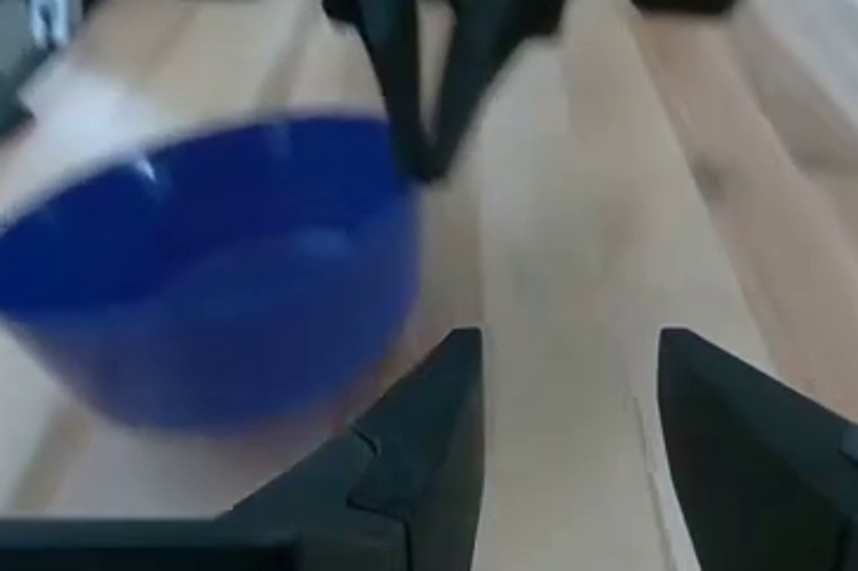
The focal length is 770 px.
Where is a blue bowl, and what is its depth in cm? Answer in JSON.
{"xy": [200, 280], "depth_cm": 26.4}
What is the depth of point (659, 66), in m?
0.37
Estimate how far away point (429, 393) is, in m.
0.08
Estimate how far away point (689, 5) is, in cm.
24.6
